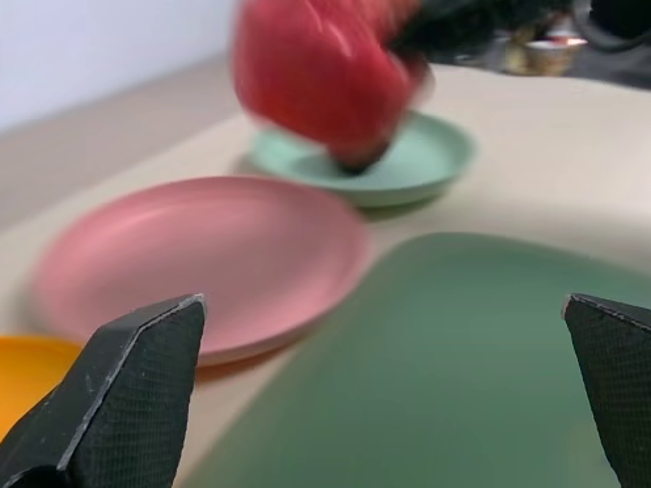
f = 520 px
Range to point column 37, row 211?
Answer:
Maybe 40.8 cm.
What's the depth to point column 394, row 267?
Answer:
Roughly 32.6 cm.
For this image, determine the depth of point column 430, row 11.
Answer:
The camera is 21.1 cm from point column 430, row 11.
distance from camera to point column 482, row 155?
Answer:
Looks like 48.4 cm.
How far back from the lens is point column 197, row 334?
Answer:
The camera is 9.5 cm from point column 197, row 334.
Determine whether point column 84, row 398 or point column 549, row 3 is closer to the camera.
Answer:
Point column 84, row 398 sits closer.
